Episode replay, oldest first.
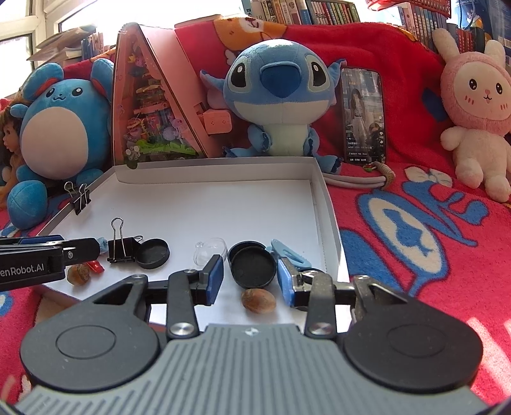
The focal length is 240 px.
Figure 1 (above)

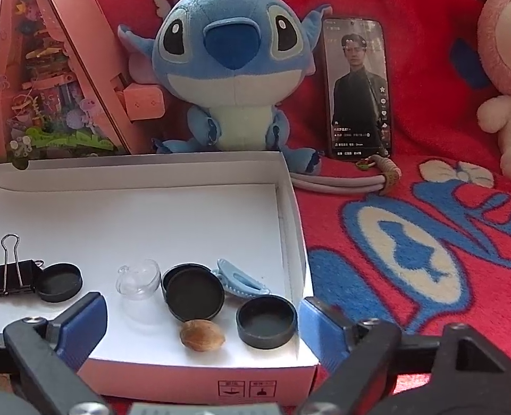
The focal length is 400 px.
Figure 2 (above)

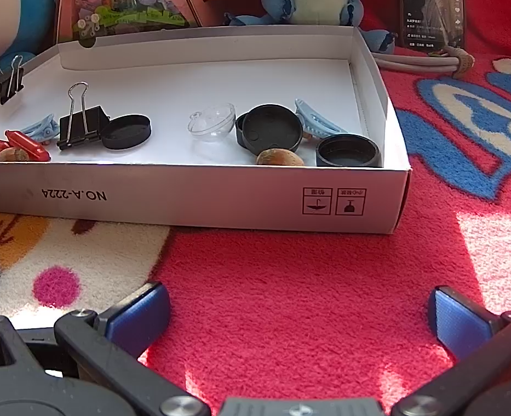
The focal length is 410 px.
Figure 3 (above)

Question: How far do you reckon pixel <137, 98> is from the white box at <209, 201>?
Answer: 0.169 m

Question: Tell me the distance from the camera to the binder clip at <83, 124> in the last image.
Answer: 0.243 m

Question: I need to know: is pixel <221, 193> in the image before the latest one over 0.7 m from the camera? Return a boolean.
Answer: false

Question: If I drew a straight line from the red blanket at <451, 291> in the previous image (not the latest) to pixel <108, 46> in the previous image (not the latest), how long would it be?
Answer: 0.391 m

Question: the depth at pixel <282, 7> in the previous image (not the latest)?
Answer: 0.334 m

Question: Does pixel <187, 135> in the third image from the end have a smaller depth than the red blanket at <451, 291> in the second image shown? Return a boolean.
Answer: false

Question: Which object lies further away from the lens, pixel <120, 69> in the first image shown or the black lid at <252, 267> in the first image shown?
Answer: pixel <120, 69> in the first image shown

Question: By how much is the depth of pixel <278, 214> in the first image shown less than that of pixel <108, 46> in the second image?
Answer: 0.126 m

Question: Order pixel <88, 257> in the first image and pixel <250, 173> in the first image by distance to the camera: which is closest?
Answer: pixel <88, 257> in the first image

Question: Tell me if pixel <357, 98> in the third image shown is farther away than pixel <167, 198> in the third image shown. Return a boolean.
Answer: true

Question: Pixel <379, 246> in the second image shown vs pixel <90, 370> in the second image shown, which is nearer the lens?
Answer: pixel <90, 370> in the second image shown

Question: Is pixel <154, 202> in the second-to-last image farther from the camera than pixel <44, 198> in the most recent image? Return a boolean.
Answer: true

